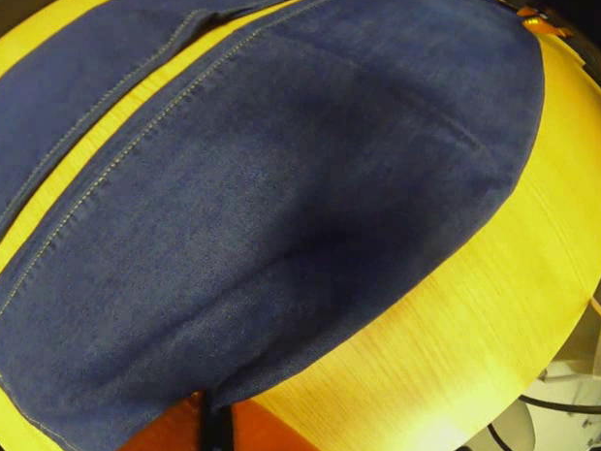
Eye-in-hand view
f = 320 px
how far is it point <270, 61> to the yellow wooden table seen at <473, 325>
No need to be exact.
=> 19 centimeters
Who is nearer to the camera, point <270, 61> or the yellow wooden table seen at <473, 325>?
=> the yellow wooden table seen at <473, 325>
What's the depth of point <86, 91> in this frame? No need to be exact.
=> 16 centimeters
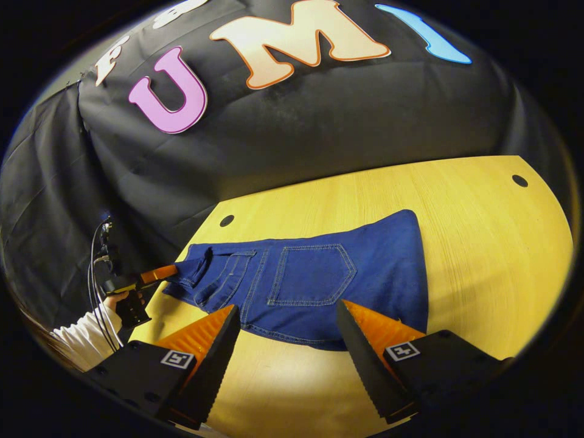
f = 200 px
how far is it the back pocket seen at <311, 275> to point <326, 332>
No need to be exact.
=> 11 centimeters
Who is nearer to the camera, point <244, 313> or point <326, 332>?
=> point <326, 332>
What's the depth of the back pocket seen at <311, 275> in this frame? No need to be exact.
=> 31 centimeters
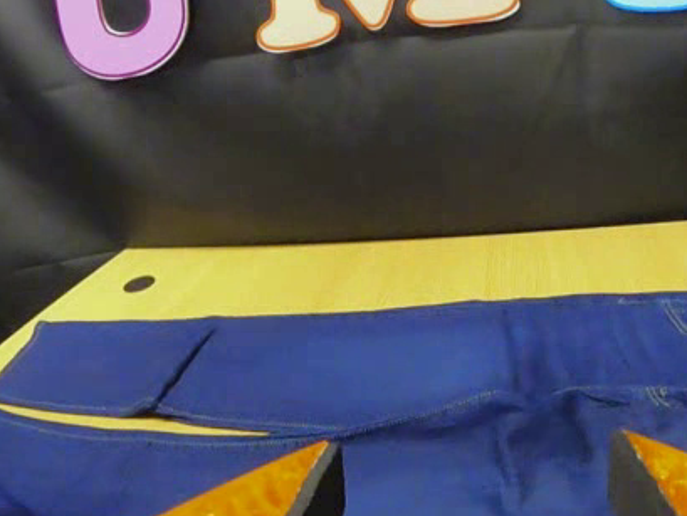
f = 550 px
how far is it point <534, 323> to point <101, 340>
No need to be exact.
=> 53 centimeters
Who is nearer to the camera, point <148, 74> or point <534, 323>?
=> point <534, 323>
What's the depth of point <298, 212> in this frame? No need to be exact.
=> 79 centimeters
